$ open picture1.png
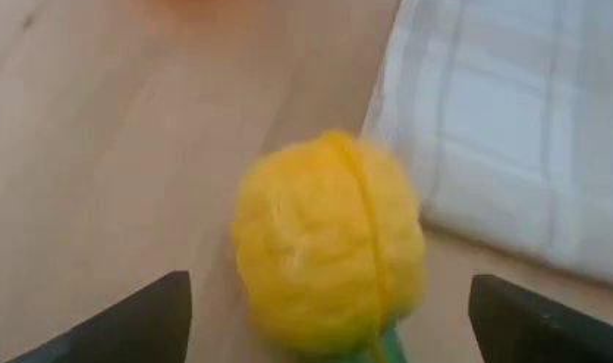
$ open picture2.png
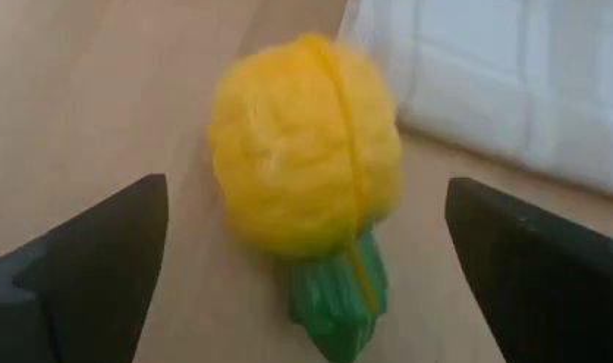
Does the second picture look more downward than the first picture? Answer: yes
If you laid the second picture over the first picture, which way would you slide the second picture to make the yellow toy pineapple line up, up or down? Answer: down
